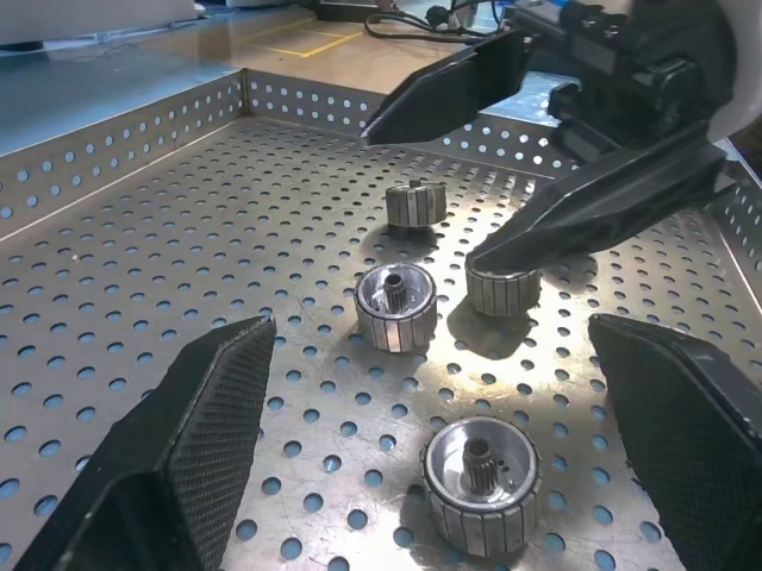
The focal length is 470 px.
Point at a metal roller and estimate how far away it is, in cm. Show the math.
Location: (417, 205)
Edges: (386, 204), (445, 204)
Size in pixels = 445 − 386 = 59 px
Real size ≈ 3.4 cm
Depth = focal length × real size ÷ size in pixels = 470 × 3.4 ÷ 59 = 27.1 cm
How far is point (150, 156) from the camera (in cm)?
33.1
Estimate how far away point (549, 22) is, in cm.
16.2
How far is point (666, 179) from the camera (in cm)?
13.1
